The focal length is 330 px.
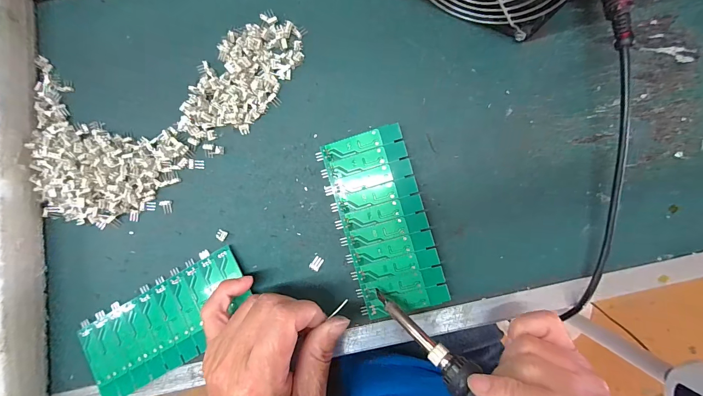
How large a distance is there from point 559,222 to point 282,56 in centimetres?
25.4

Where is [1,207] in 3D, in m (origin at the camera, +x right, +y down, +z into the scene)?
(-0.252, 0.007, 0.235)

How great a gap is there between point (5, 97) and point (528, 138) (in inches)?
15.55

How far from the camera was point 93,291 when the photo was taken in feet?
0.868

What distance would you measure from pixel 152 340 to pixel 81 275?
0.084m

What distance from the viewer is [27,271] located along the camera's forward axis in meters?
0.250

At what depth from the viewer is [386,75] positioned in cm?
25.9

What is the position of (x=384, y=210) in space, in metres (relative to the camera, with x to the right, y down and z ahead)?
(0.025, 0.009, 0.249)

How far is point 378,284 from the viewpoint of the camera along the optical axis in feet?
0.822

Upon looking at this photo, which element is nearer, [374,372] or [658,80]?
[658,80]

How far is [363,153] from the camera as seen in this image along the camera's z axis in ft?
0.819

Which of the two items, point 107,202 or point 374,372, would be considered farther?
point 374,372

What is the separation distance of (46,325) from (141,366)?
8.8 cm

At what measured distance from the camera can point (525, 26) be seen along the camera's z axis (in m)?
0.241

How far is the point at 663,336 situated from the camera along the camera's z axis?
3.210ft

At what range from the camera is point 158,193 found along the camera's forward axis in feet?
0.863

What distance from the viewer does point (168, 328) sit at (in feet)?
0.831

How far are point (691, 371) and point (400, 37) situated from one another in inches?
27.28

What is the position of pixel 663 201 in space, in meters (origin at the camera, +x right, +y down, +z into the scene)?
(0.238, 0.002, 0.248)

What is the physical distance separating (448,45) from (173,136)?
22.9 cm
